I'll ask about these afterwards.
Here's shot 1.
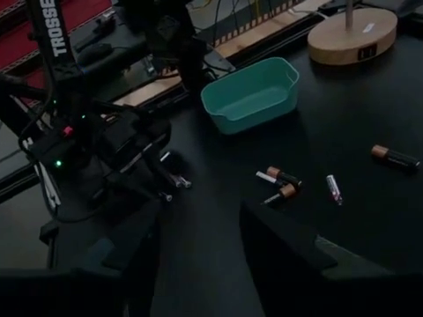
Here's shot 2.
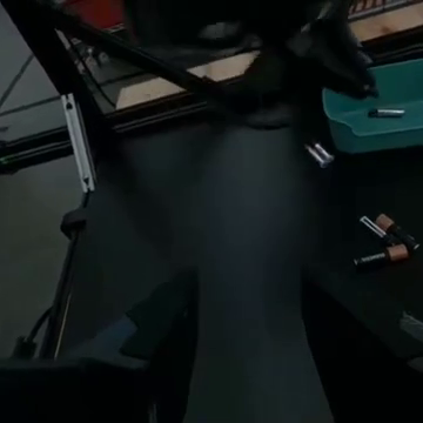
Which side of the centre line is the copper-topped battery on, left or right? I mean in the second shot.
right

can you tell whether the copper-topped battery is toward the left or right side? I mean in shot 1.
right

